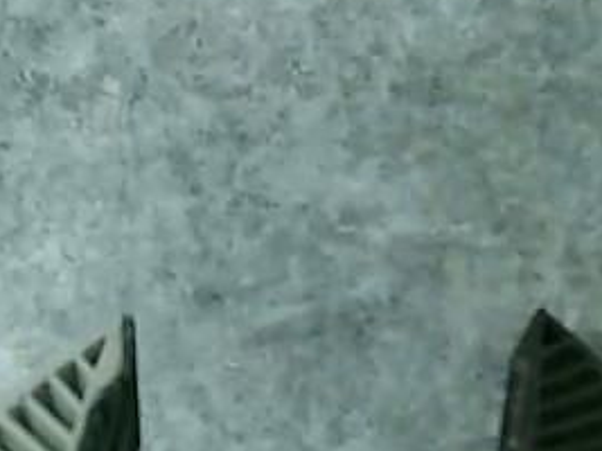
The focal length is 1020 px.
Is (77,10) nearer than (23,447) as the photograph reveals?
No

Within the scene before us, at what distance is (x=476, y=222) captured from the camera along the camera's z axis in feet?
0.511

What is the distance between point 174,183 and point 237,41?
2.3cm

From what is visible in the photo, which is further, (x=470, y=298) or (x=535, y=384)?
(x=470, y=298)

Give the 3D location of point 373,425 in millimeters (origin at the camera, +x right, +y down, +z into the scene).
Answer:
(11, 30, 155)

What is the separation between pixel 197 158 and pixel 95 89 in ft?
0.060

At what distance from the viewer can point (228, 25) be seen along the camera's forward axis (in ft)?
0.497

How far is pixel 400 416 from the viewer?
15.5 cm

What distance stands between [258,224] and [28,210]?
3.4cm

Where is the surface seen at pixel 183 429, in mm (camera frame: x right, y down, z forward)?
(-18, 31, 152)

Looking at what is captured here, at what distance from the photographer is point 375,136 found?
15.4cm

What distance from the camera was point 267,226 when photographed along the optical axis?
5.99 inches

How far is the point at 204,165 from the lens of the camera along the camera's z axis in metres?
0.151

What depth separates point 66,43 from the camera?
14.8 cm

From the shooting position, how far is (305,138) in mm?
153

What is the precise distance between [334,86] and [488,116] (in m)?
0.024

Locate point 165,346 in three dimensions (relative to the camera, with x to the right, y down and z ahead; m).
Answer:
(-0.020, 0.018, 0.151)

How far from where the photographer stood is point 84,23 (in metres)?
0.149

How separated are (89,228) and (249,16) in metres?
0.040

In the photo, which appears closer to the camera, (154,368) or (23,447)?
(23,447)

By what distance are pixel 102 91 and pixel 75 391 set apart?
0.175ft
